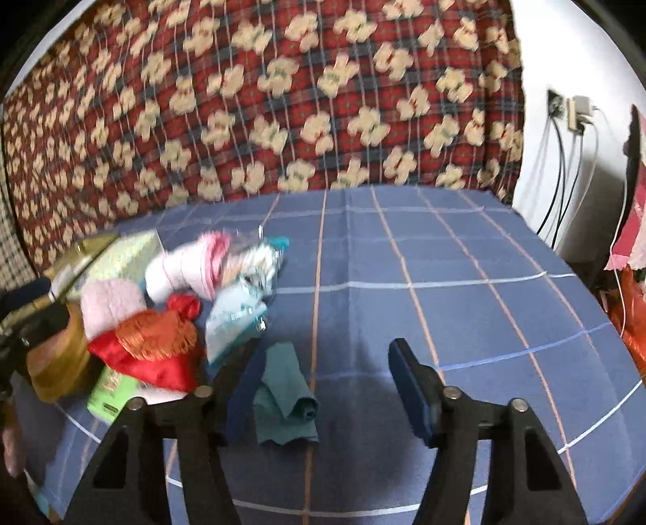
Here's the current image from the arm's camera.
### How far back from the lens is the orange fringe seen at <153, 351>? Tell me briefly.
123 millimeters from the camera.

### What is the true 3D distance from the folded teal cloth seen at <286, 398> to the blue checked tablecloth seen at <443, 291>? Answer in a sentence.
That's roughly 170 millimeters.

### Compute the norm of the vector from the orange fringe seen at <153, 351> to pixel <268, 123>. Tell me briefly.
Just about 418 millimeters.

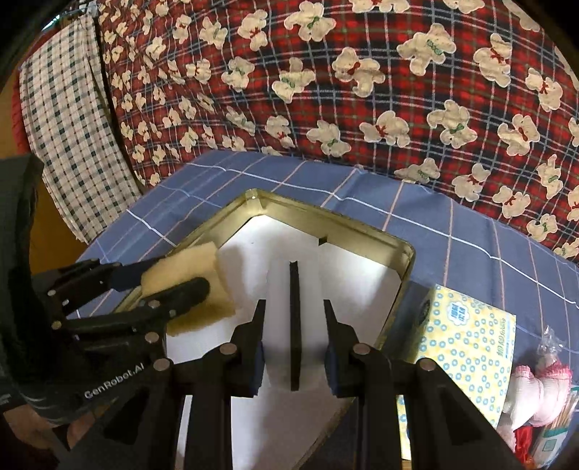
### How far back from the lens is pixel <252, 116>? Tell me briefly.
365 millimeters from the camera.

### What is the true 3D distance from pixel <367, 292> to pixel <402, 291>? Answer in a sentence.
That's roughly 52 millimeters.

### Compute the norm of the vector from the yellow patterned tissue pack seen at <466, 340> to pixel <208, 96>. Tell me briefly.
Just about 544 millimeters.

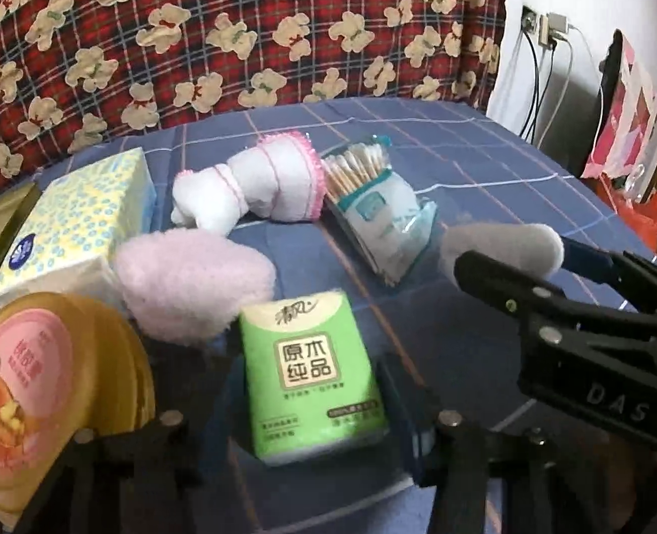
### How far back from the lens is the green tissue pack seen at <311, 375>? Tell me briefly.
106 millimeters from the camera.

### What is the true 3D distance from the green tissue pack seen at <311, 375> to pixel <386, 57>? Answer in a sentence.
That's roughly 525 millimeters.

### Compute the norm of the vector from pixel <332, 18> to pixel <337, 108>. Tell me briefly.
Just about 154 millimeters.

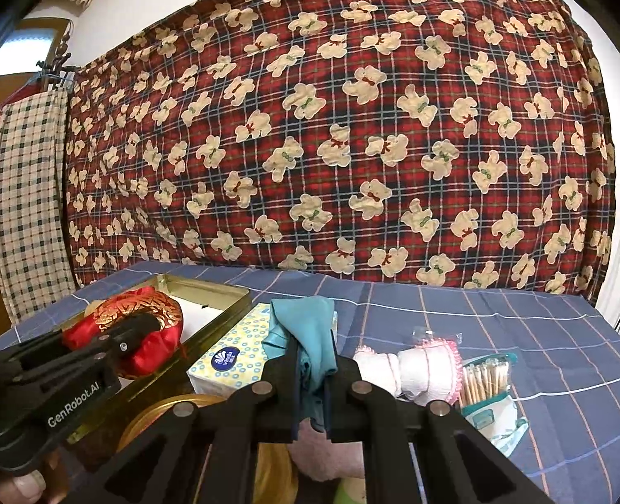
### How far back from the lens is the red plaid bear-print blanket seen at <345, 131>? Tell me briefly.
399 millimeters from the camera.

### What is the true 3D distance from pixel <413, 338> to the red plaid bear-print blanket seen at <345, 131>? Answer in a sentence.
That's roughly 340 millimeters.

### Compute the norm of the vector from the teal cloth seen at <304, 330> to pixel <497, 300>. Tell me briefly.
Just about 430 millimeters.

